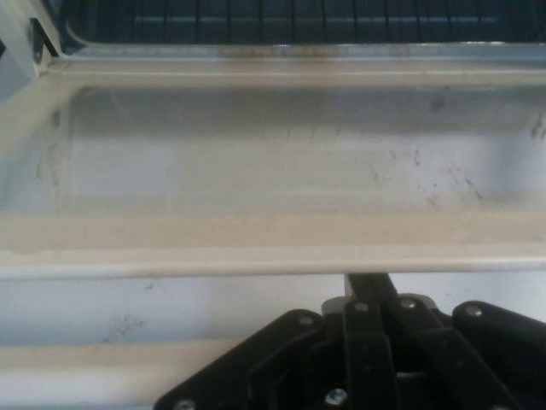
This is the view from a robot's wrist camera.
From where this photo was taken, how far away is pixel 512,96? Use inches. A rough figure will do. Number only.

16

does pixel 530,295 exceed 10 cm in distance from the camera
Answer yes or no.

Yes

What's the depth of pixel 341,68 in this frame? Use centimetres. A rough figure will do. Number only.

39

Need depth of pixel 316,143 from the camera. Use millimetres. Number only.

381

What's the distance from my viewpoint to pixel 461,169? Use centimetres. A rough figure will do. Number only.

38

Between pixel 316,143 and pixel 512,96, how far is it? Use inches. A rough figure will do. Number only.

6

